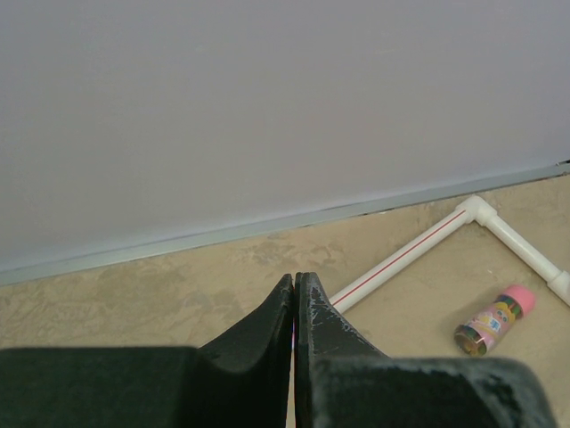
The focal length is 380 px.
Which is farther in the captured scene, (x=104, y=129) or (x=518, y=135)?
(x=518, y=135)

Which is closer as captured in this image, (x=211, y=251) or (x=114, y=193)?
(x=114, y=193)

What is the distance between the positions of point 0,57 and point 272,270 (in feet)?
1.191

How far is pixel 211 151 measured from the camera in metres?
0.470

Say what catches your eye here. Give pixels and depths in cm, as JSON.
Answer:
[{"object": "sandy bench", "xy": [161, 294], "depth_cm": 52.1}, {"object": "pink cap", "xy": [520, 300], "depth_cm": 47.8}]

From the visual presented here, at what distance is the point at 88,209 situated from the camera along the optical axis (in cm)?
50.0

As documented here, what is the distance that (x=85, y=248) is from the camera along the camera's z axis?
552 mm

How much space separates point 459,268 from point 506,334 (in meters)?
0.109

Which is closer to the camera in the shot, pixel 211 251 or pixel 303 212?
pixel 211 251

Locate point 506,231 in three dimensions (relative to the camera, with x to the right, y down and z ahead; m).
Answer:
(0.341, 0.027, 0.556)

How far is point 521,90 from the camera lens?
516 mm

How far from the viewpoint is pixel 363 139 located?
0.517m

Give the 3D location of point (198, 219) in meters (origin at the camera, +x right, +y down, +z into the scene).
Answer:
(-0.123, 0.009, 0.564)

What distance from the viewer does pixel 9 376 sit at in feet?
0.108

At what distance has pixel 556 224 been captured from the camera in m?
0.598

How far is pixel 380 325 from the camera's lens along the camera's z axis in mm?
497

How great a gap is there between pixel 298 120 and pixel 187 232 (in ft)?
0.776

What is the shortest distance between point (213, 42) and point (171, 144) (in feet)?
0.436
